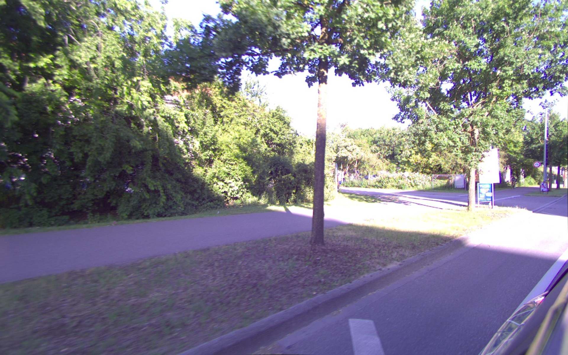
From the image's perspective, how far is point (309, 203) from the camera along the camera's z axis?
550 inches

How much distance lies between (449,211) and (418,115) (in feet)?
13.0

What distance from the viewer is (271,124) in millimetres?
16540

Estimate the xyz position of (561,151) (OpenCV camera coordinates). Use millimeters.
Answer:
(30777, -2402, 32149)

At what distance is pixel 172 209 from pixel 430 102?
41.7ft

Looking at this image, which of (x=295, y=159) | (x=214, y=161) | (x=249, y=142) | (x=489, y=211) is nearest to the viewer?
(x=489, y=211)

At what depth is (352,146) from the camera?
4042 cm

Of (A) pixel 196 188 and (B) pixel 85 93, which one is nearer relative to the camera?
(B) pixel 85 93

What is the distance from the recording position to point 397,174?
121 feet

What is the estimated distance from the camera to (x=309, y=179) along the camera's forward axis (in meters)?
17.1

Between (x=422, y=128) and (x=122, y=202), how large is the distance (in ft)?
38.4

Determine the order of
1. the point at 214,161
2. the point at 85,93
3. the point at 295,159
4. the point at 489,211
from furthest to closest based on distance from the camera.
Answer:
1. the point at 295,159
2. the point at 214,161
3. the point at 489,211
4. the point at 85,93

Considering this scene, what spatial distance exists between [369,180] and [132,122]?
108 ft

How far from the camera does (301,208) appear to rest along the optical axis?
457 inches

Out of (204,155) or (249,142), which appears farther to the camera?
(249,142)

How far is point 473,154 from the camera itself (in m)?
11.1

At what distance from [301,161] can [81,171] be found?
1061cm

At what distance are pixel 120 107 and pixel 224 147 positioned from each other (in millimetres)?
4985

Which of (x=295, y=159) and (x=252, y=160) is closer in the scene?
(x=252, y=160)

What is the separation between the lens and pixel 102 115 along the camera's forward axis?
9.54 metres

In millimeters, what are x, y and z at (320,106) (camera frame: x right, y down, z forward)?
(736, -1168, 5307)

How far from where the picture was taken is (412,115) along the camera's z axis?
1215 centimetres

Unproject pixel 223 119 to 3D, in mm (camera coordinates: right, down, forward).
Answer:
(-3036, -2822, 15814)
